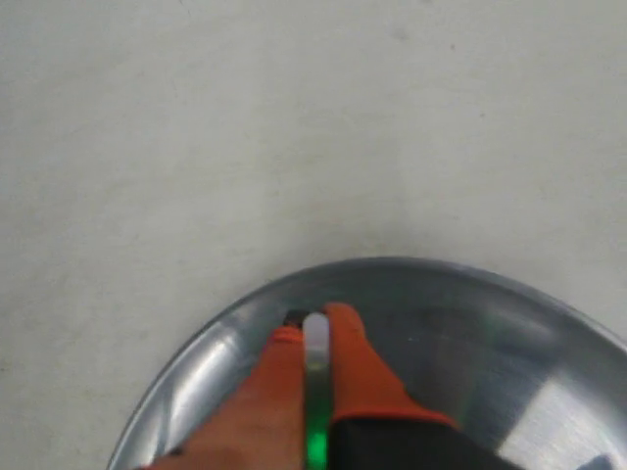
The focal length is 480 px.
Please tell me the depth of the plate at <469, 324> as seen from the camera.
8.1 in
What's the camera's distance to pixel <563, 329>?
7.5 in
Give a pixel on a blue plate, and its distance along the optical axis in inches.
blue plate not found
